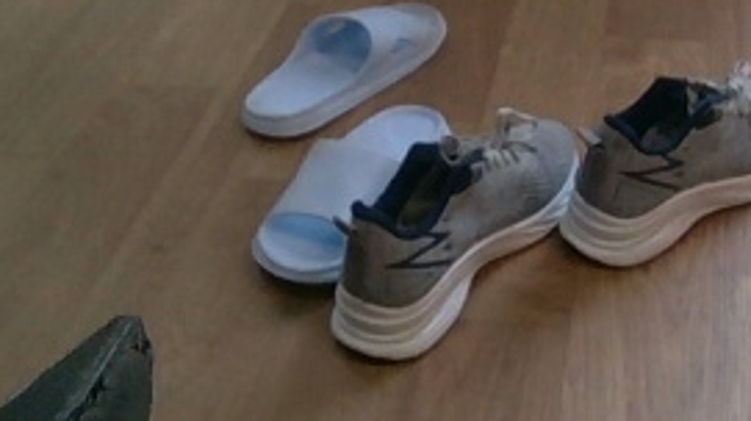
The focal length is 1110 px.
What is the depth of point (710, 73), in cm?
110.7
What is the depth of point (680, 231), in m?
0.87
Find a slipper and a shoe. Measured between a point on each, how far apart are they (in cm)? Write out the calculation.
Slipper: at (347, 54), depth ≈ 107.0 cm
Shoe: at (694, 150), depth ≈ 86.4 cm
Offset in the image plane ≈ 31.4 cm
Depth offset = 107.0 - 86.4 = 20.6 cm
Distance = √(offset in the image plane² + depth offset²) = √(31.4² + 20.6²) = 37.6 cm
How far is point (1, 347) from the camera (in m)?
0.78
